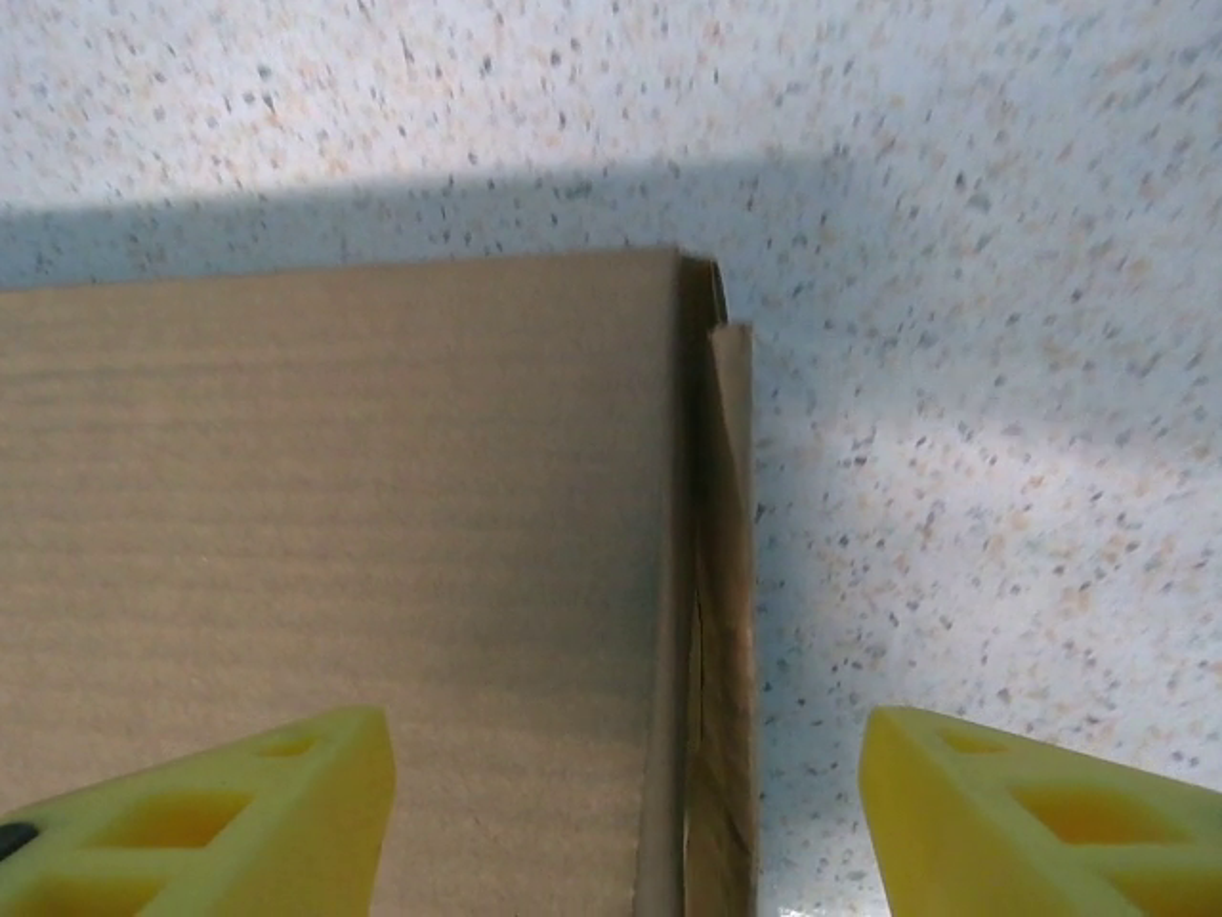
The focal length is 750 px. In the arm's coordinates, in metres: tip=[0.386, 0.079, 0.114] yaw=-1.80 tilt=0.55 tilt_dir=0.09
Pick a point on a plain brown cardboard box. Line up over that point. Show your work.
Plain brown cardboard box: at (443, 495)
Spot straight below the gripper: (699, 623)
Gap right in the image ≈ -0.043 m
Gap up in the image ≈ 0.032 m
Image right, in the arm's axes = (cos(yaw), sin(yaw)) = (cos(-1.80), sin(-1.80)) = (-0.227, -0.974)
Image up, in the arm's axes = (-sin(yaw), cos(yaw)) = (0.974, -0.227)
Move = gap right × image right + gap up × image up = -0.043 × (-0.227, -0.974) + 0.032 × (0.974, -0.227) = (0.041, 0.035) m
Target = tip + move = (0.386, 0.079) + (0.041, 0.035) = (0.427, 0.114) m
Distance to move = √(0.041² + 0.035²) = 0.054 m
Lined up before the move (within 0.02 m)? 0.054 ≥ 0.02, so no
